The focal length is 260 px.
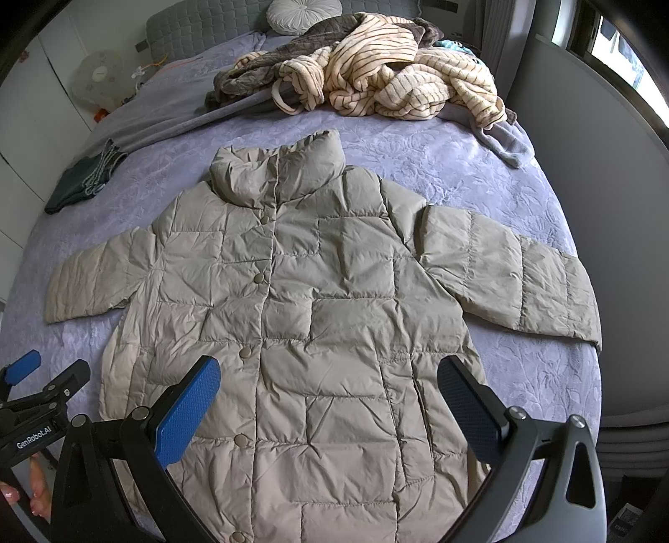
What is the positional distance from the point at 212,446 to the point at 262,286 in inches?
7.99

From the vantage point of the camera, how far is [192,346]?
0.278m

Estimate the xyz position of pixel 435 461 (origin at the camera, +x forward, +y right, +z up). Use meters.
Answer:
(0.211, 0.112, -0.185)

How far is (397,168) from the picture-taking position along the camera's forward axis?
0.399 metres

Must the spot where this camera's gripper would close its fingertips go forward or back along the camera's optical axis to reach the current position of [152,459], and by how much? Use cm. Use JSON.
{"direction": "back", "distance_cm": 8.3}

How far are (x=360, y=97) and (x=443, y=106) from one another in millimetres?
185

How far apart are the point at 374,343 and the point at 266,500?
8.13 inches

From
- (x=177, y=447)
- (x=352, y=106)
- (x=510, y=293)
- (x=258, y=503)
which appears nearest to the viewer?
(x=177, y=447)

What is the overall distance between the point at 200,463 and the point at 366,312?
0.258 m

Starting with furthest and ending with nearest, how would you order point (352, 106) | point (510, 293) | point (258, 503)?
point (352, 106) > point (510, 293) > point (258, 503)

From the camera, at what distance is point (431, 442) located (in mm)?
222

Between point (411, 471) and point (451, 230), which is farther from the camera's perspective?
point (451, 230)

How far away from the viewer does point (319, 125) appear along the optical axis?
1.592 feet

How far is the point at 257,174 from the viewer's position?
361 mm

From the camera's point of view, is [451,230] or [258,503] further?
[451,230]

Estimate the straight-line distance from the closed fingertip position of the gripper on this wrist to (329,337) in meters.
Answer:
0.148

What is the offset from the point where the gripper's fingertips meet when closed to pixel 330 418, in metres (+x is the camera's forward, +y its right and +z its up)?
(0.107, 0.000, -0.096)

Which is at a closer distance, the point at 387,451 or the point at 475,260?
the point at 387,451

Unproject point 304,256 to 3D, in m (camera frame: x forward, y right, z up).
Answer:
(0.338, -0.032, 0.040)

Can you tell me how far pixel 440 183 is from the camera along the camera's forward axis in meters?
0.378

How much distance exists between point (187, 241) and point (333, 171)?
0.813ft

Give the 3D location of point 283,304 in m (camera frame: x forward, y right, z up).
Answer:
(0.298, -0.053, -0.021)

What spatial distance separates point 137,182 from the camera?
0.465 metres

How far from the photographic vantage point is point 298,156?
34.8cm

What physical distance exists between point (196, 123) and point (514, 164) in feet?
2.448

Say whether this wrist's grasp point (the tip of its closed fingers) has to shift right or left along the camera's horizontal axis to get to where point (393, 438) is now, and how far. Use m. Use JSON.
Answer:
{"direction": "right", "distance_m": 0.065}

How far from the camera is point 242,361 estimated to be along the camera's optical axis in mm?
270
